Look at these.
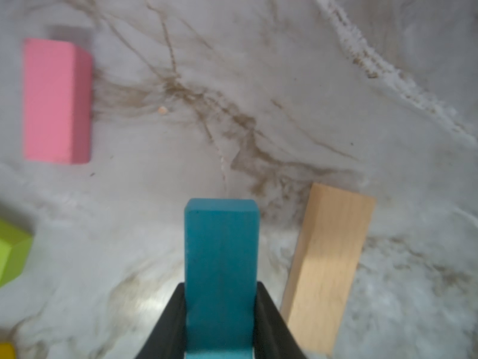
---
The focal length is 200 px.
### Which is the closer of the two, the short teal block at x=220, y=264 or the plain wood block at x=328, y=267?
The short teal block

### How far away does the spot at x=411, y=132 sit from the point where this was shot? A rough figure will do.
13 centimetres

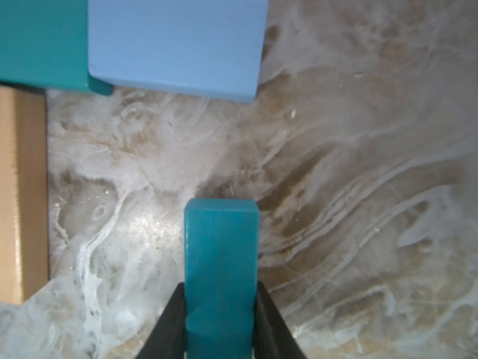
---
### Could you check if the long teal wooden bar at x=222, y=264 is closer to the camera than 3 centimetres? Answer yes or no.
No

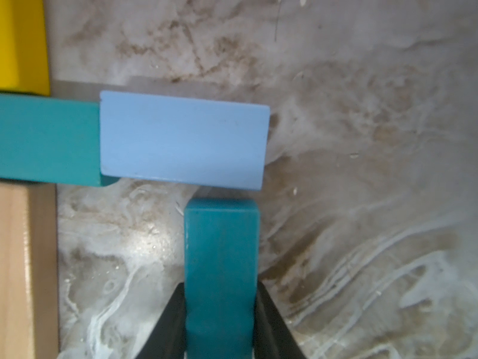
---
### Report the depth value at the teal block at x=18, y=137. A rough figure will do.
7 centimetres

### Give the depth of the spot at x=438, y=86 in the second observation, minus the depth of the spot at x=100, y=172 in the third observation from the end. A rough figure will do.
-3 centimetres

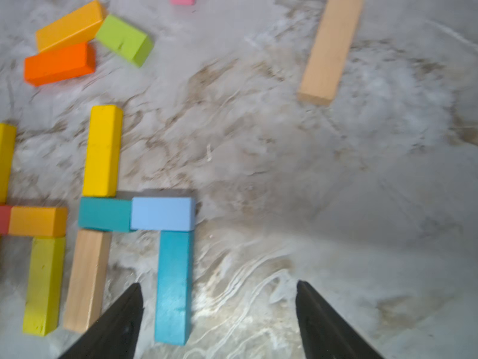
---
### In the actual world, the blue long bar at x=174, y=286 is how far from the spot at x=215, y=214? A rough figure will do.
7 centimetres

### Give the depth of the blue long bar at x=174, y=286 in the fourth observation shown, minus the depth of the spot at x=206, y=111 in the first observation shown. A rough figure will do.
6 centimetres

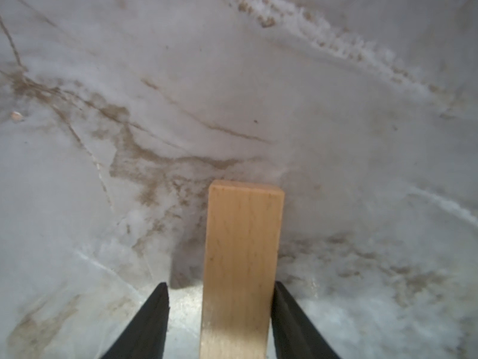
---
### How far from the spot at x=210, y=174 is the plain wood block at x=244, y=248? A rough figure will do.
3 centimetres

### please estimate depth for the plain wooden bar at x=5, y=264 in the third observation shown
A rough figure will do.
7 centimetres

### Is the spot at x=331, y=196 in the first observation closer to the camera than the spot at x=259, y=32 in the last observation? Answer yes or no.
No

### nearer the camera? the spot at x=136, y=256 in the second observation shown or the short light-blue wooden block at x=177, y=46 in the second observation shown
The short light-blue wooden block at x=177, y=46 in the second observation shown

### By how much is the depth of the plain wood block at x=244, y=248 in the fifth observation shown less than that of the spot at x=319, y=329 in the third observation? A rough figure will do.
2 centimetres

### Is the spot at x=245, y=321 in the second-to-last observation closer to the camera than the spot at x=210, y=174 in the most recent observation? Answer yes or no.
No

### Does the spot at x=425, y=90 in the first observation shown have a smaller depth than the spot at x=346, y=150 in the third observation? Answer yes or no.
No

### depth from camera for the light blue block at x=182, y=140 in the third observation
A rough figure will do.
7 centimetres

